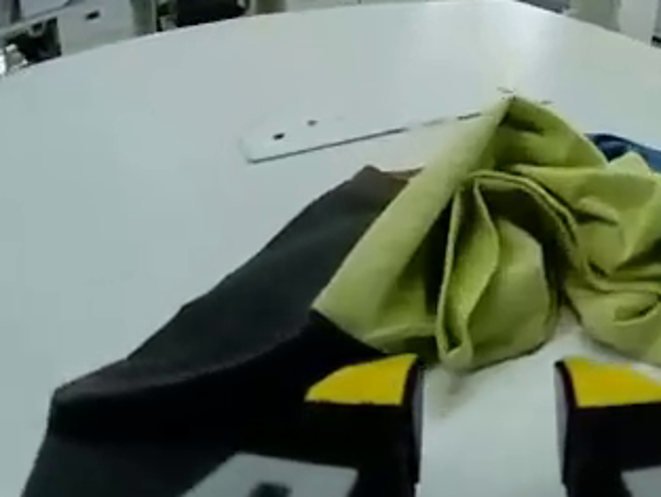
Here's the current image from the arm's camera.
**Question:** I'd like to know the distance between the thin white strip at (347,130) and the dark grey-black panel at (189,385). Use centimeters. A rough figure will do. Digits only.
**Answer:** 26

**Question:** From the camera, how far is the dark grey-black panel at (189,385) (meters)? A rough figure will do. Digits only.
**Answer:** 0.16

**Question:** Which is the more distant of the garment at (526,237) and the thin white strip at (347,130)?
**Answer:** thin white strip

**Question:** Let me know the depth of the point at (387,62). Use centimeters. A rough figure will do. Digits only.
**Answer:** 50

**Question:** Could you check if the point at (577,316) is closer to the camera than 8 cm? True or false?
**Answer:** false

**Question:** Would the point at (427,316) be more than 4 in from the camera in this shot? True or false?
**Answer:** true

